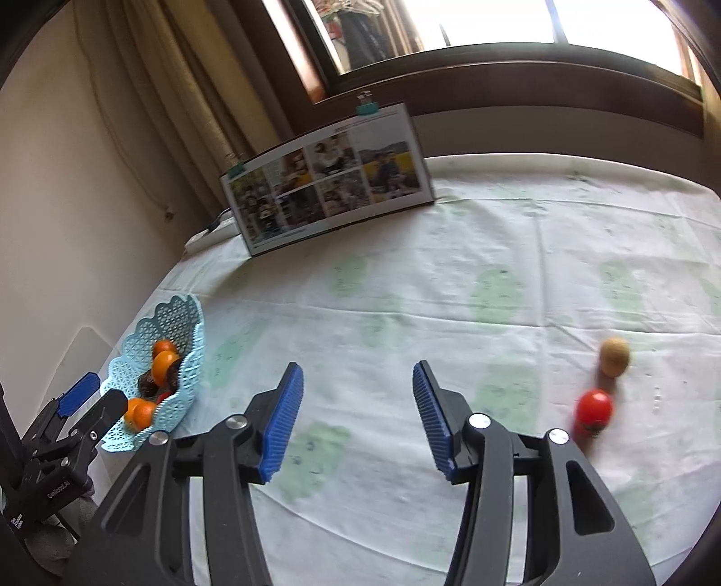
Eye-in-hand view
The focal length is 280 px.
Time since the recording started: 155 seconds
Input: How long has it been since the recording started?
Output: 155 seconds
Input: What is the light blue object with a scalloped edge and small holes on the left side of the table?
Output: It is a basket holding small round items.
Input: Determine whether the spot at pixel (237, 125) is positioned farther from the camera than the photo board at (329, 180). (Y/N)
Output: Y.
Input: Given the spot at pixel (400, 87) and the pale blue lattice basket at (180, 325), return the one farther from the camera.
Output: The spot at pixel (400, 87).
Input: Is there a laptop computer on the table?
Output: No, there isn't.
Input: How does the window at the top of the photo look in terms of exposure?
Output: The window is very bright and overexposed.
Input: Tell me how far into the scene the spot at pixel (459, 232) sits, measured from the camera. I need it in m. No need to be exact.
Output: About 0.28 metres.
